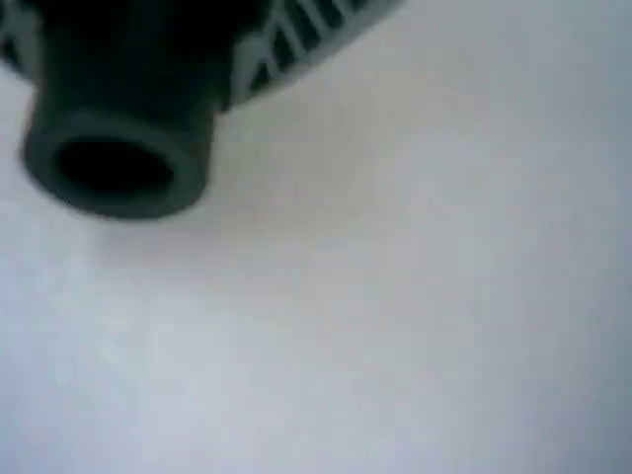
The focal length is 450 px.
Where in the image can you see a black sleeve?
[118,163]

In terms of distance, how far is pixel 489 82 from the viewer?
123 millimetres
